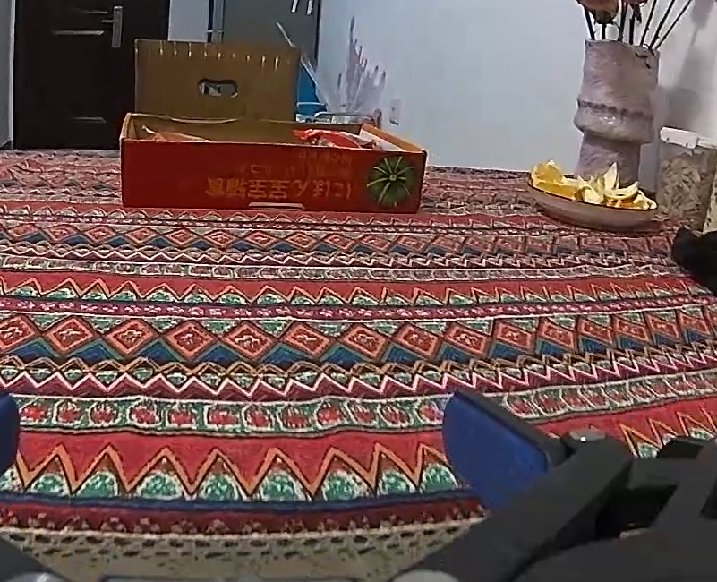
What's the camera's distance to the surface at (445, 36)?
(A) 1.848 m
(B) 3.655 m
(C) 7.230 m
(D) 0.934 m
A
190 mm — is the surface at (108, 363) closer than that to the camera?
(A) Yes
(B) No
B
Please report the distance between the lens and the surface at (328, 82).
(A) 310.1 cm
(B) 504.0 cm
A
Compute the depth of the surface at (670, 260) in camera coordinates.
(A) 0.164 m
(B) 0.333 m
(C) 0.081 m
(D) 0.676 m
D
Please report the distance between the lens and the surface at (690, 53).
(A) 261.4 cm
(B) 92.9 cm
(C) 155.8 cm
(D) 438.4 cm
B
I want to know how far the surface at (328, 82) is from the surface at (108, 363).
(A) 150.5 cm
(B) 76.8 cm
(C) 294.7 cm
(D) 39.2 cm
C
